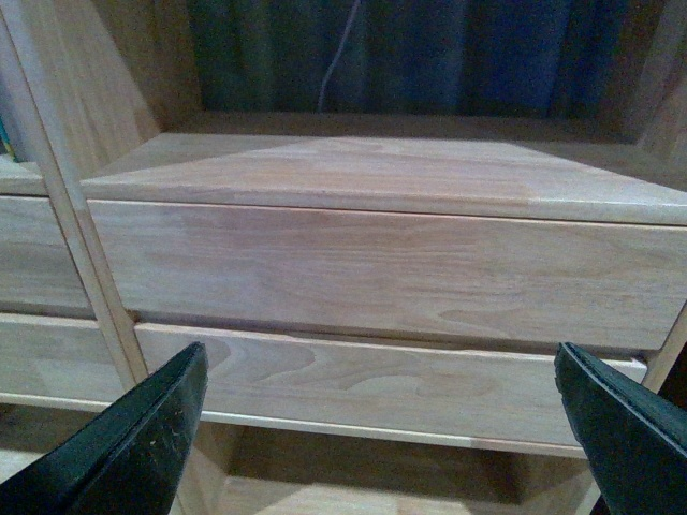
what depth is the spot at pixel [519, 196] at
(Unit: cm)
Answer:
The spot at pixel [519, 196] sits about 34.6 centimeters away.
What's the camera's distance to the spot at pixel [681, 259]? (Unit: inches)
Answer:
Maybe 13.7 inches.
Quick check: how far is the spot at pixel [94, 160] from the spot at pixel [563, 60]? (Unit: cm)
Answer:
Around 62.6 centimeters.
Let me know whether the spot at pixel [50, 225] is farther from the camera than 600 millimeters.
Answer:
no
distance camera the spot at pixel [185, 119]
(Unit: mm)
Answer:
Estimated at 582 millimeters.
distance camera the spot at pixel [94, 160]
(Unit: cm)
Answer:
Estimated at 40.7 centimeters.
